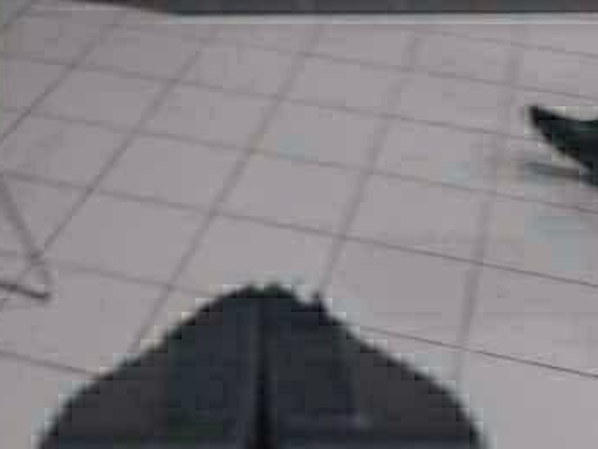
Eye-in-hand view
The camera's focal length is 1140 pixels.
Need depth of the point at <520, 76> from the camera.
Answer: ~285.7 cm
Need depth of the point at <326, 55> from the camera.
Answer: ~289.4 cm
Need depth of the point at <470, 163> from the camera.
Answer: ~249.7 cm
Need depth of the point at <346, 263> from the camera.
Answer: ~217.3 cm
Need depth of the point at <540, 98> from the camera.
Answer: ~276.0 cm
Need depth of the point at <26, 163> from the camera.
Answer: ~243.2 cm
